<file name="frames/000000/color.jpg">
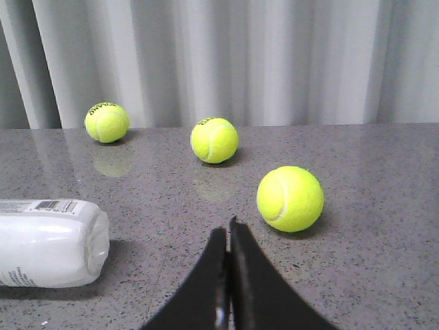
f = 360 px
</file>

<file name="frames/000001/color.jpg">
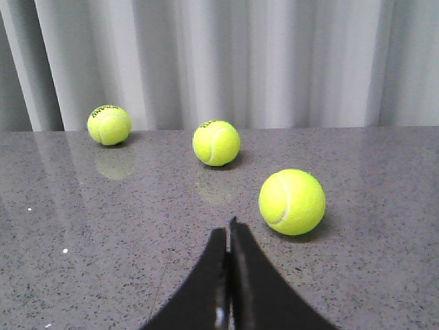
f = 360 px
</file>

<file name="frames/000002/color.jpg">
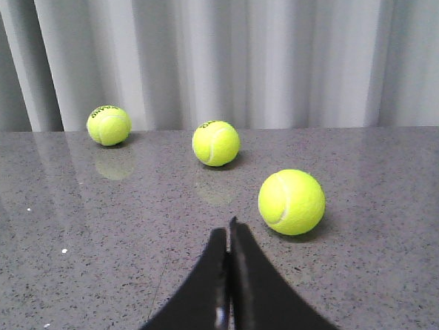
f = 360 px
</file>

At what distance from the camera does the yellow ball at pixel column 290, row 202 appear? Roughly 35.2 cm.
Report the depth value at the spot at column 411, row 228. Roughly 38.5 cm.
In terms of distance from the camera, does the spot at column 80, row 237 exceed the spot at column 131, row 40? No.
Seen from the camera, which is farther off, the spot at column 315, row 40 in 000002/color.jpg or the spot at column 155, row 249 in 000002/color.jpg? The spot at column 315, row 40 in 000002/color.jpg.
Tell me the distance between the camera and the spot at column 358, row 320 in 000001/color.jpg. Roughly 28.4 cm.
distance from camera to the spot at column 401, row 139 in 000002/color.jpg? Roughly 61.1 cm.
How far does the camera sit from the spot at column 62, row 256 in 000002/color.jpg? Roughly 37.0 cm.
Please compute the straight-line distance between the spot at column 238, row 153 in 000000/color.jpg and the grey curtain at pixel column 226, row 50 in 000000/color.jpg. Roughly 19.5 cm.
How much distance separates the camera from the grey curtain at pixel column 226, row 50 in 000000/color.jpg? Roughly 63.8 cm.
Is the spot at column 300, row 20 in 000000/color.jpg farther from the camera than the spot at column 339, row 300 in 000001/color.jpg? Yes.
